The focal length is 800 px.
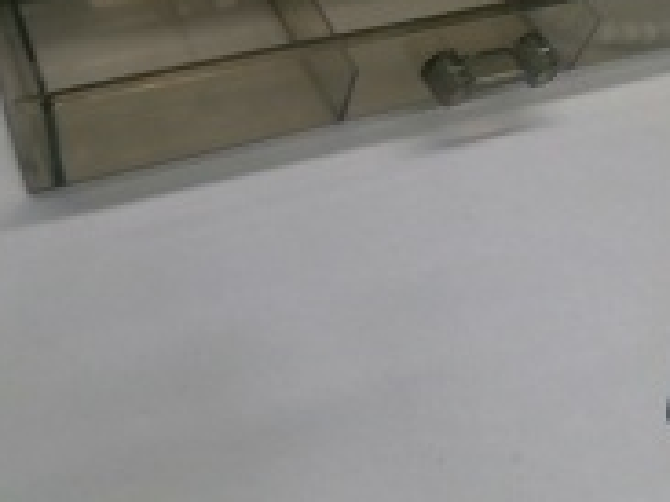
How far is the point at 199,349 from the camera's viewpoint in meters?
0.160

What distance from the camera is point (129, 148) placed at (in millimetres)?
178

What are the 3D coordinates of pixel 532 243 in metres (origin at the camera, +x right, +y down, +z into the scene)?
(0.045, -0.002, 0.193)

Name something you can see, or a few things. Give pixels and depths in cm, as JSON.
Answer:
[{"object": "small metal bar handle", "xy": [492, 64], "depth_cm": 20.4}]

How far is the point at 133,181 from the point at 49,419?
2.43 inches

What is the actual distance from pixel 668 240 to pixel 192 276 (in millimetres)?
114

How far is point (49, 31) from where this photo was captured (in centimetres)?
20.6

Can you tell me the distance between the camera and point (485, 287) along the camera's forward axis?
0.599 ft

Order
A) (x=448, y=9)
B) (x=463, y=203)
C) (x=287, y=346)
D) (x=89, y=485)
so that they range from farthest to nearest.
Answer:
(x=448, y=9)
(x=463, y=203)
(x=287, y=346)
(x=89, y=485)

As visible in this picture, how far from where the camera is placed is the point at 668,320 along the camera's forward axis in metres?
0.187

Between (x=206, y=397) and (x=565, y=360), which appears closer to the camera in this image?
(x=206, y=397)

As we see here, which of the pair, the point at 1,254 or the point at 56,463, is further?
the point at 1,254

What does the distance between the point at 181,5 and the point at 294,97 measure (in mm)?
56

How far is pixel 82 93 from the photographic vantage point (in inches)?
6.25

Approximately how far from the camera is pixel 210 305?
0.167m

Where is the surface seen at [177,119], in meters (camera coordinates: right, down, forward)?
(-0.036, -0.030, 0.177)

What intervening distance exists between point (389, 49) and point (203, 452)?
0.331ft

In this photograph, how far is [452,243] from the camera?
0.618 feet
